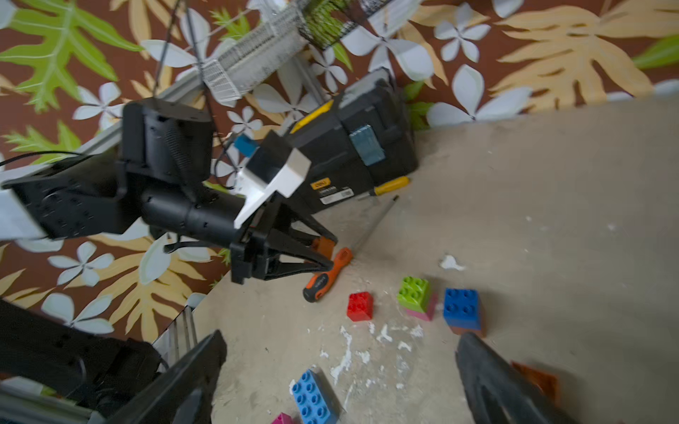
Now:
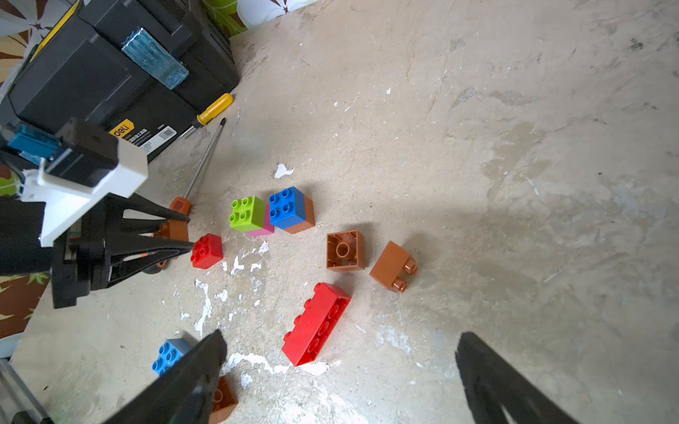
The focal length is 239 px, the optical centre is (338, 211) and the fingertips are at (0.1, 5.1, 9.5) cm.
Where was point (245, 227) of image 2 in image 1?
[410, 305]
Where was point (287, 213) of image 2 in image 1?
[466, 315]
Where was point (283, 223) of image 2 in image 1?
[456, 322]
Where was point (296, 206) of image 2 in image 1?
[477, 312]
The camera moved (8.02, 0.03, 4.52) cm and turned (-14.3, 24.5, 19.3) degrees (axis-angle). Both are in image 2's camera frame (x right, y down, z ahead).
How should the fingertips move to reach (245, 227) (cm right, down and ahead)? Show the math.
In image 1: (410, 305)
Lens distortion: small
Corrected for the turn = (410, 305) rotated by (14.3, -24.5, -19.3) degrees = (321, 229)
Parallax in x = 321 - 245 = 76 px
Pixels from centre = 321 - 338 = -17 px
Depth = (focal length * move right - pixels from centre * move ahead) / parallax = (239 * 8.02 - (-17) * 4.52) / 76 = (1916.78 - (-76.84)) / 76 = 1993.62 / 76 = 26.2 cm
Right of the camera ≈ -10.2 cm
Down from the camera ≈ 1.6 cm
Offset = (right, down, depth) - fingertips = (-10.2, 1.6, 26.2) - (0.1, 5.1, 9.5) = (-10.3, -3.5, 16.7) cm
Is that point where the fingertips would close? no
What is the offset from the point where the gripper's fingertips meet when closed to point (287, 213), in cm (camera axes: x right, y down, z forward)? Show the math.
In image 1: (466, 315)
Lens distortion: small
Corrected for the turn = (466, 315) rotated by (14.3, -24.5, -19.3) degrees = (364, 218)
Parallax in x = 364 - 287 = 77 px
Pixels from centre = 364 - 338 = 26 px
Depth = (focal length * move right - pixels from centre * move ahead) / parallax = (239 * 8.02 - 26 * 4.52) / 77 = (1916.78 - 117.52) / 77 = 1799.26 / 77 = 23.4 cm
Right of the camera = (x - centre x) * depth / focal length = (287 - 338) * 23.4 / 239 = -5.0 cm
Down from the camera = (y - centre y) * depth / focal length = (213 - 211) * 23.4 / 239 = 0.2 cm
Offset = (right, down, depth) - fingertips = (-5.0, 0.2, 23.4) - (0.1, 5.1, 9.5) = (-5.1, -4.9, 13.9) cm
Is that point where the fingertips would close? no
